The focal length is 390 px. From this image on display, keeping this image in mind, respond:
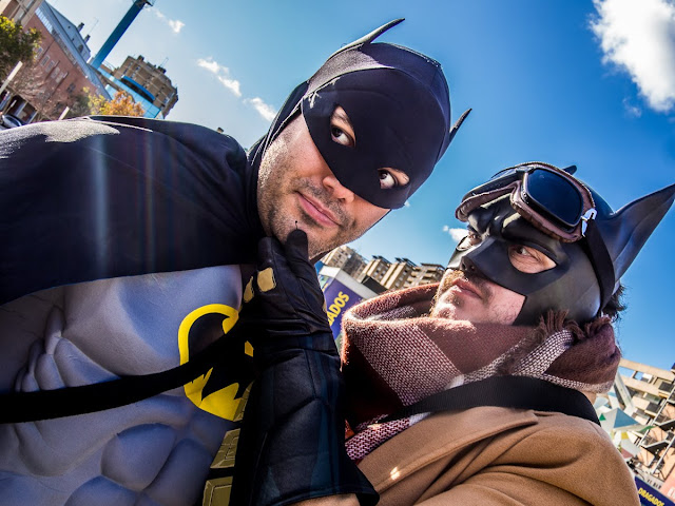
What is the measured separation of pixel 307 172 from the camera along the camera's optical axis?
1811 mm

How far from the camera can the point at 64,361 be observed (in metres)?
1.24

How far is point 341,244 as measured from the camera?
2055 millimetres

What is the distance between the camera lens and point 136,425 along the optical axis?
4.34 ft

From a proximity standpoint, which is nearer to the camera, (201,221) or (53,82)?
(201,221)

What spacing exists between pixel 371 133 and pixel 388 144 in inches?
3.7

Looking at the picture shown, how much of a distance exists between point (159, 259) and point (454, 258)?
1745mm

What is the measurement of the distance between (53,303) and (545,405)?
1.88 metres

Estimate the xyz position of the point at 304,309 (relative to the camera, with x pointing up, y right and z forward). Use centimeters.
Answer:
(-21, -12, 147)

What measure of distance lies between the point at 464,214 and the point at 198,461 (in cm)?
201

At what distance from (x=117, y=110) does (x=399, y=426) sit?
4767 cm

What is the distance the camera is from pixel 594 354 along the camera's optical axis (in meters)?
1.73

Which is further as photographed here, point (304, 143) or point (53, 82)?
point (53, 82)

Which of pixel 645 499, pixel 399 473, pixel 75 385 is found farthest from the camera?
pixel 645 499

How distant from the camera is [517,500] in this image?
48.9 inches

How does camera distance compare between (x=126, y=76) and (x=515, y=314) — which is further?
(x=126, y=76)

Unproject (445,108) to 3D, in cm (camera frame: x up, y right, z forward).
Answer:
(76, 57, 206)

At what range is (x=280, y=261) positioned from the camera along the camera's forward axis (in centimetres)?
154

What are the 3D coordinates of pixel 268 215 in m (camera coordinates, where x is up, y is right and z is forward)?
(0.17, -0.31, 1.77)

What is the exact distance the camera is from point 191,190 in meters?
1.61

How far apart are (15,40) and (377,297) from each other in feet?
98.7

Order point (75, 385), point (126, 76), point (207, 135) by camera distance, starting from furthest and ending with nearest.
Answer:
point (126, 76)
point (207, 135)
point (75, 385)

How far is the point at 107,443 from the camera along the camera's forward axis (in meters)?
1.28
